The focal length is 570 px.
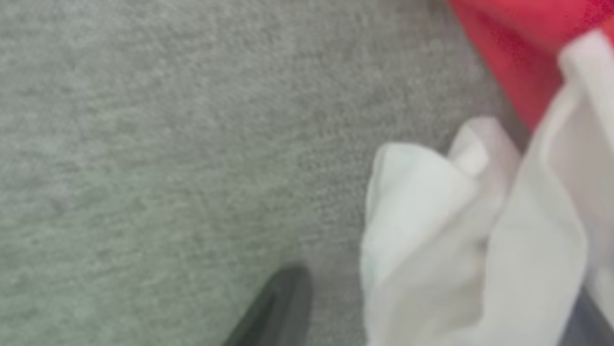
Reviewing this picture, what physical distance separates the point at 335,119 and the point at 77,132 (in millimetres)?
39

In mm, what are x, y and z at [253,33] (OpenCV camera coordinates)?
(-8, -21, 96)

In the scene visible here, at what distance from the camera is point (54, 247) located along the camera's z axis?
9.9 cm

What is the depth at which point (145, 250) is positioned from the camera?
0.098 metres

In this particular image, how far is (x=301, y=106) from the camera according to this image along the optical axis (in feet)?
0.315

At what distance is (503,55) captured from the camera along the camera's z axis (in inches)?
3.55

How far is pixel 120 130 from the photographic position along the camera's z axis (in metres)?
0.098

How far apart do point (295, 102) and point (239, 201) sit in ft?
0.060

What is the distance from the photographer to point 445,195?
0.087m

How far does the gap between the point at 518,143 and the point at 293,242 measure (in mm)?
42

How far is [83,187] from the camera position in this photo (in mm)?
98

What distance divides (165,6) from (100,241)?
0.124 ft

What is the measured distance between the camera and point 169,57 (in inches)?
3.82

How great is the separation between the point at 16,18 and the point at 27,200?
0.027 meters

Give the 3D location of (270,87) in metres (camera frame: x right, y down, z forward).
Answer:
(-0.005, -0.013, 0.096)

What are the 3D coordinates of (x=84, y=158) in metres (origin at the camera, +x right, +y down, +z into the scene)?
(-0.033, -0.002, 0.098)

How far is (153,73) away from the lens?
0.097 m

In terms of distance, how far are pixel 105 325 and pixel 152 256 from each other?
0.045ft
